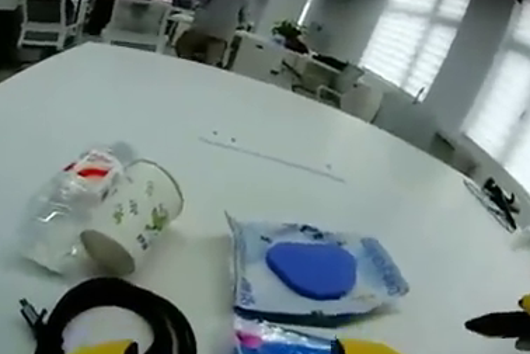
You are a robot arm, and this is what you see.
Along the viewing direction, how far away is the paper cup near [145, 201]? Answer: About 0.228 meters.
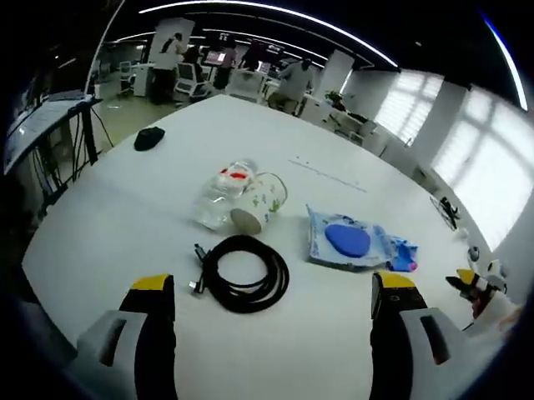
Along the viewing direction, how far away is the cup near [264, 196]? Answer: About 0.252 meters.
